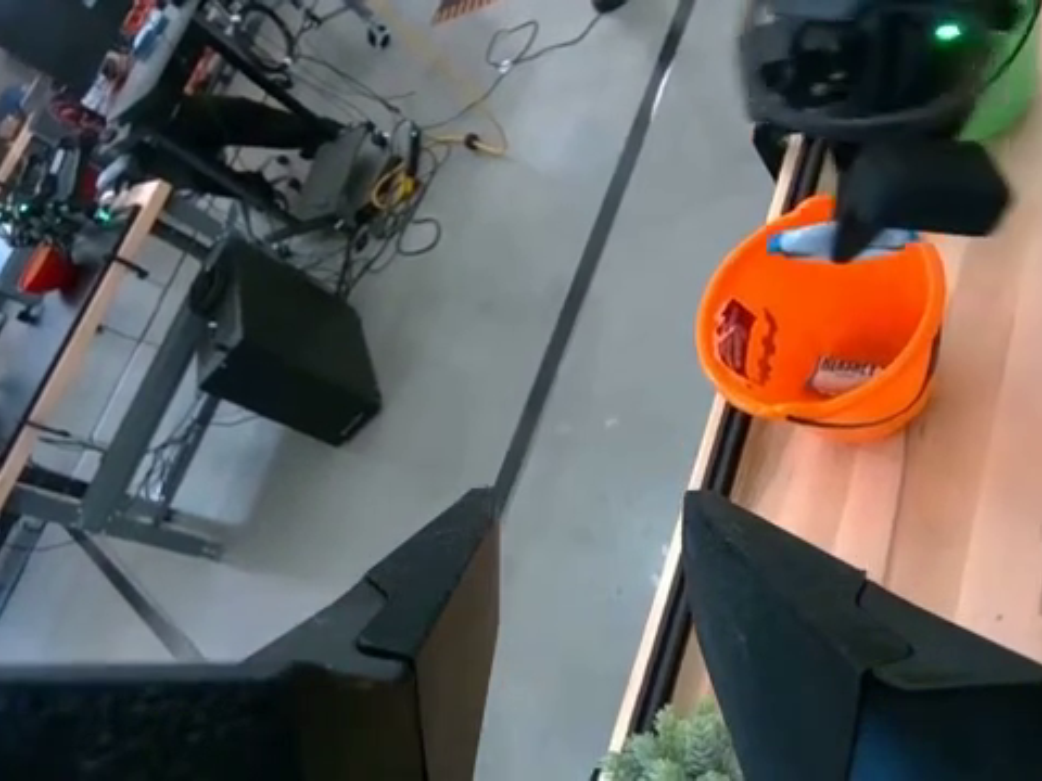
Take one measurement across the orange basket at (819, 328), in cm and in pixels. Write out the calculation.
Actual span ≈ 16.7 cm
Edge pixels: (711, 283), (939, 347)
Apparent span = √((939 - 711)² + (347 - 283)²) = 237 px
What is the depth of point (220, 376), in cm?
215.9
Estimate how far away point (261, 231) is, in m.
3.499
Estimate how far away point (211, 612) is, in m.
2.717
